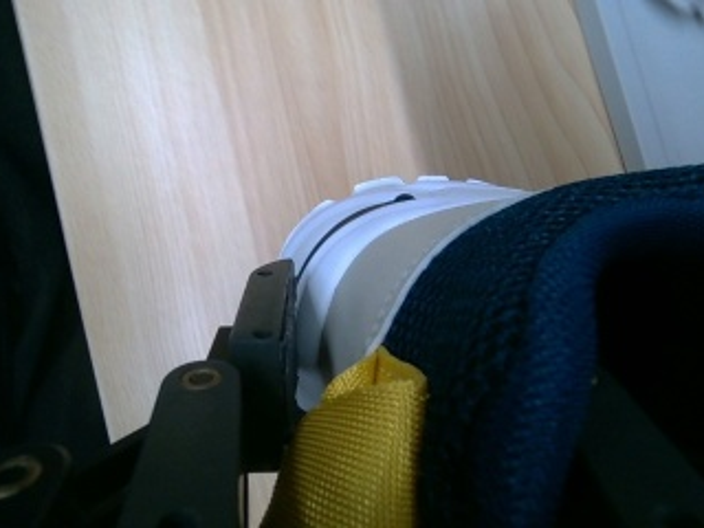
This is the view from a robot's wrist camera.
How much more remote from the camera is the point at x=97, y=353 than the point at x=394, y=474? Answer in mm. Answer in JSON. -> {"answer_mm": 143}
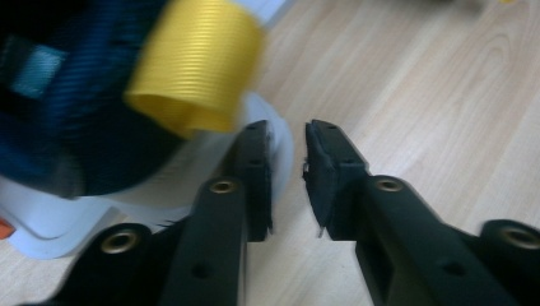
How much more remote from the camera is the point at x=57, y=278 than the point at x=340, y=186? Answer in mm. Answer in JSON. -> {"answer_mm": 62}
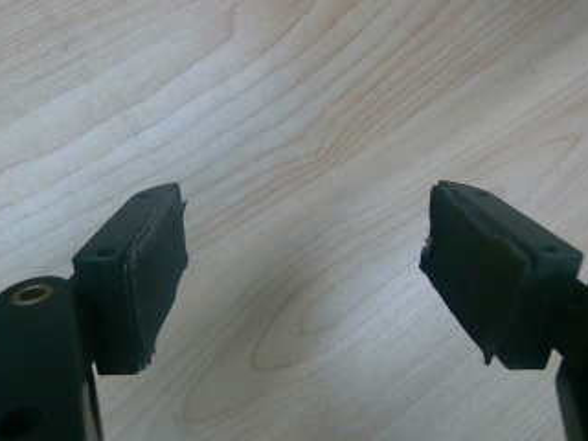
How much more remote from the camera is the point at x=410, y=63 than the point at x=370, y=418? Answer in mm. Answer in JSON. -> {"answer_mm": 32}
